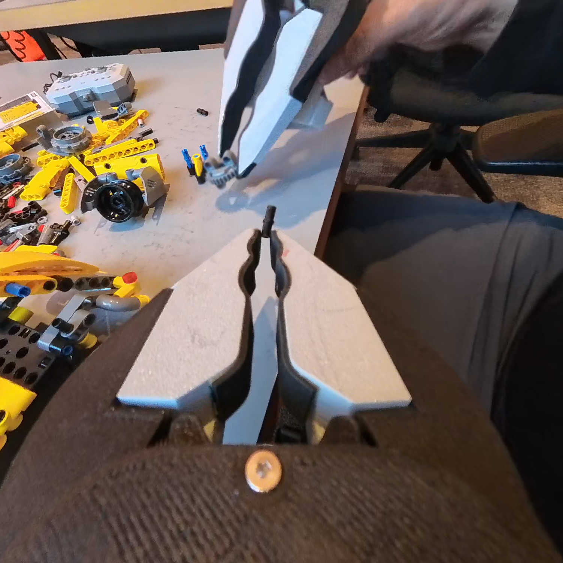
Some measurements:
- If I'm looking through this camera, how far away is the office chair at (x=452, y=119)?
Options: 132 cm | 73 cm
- 73 cm
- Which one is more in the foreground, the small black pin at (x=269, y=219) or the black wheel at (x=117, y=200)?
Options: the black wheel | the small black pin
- the small black pin
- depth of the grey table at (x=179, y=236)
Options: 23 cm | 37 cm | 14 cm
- 23 cm
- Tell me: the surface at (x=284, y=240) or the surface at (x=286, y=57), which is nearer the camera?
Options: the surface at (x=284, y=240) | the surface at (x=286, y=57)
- the surface at (x=284, y=240)
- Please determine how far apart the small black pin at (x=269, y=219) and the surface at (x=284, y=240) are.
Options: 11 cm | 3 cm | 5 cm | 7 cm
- 3 cm
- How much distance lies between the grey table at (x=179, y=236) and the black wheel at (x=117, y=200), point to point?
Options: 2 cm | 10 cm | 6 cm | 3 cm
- 6 cm
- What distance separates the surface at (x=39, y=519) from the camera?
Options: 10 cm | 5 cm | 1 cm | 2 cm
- 5 cm
